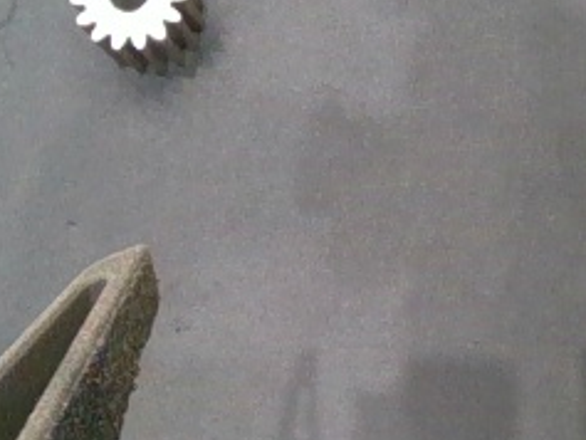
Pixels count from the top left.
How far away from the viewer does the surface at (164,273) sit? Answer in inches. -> 12.3 inches
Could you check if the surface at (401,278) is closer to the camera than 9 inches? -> no
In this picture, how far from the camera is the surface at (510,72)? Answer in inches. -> 11.9 inches
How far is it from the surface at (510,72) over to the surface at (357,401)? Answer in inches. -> 5.4 inches
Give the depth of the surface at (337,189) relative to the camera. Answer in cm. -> 30.6 centimeters
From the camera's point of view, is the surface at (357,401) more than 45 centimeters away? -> no
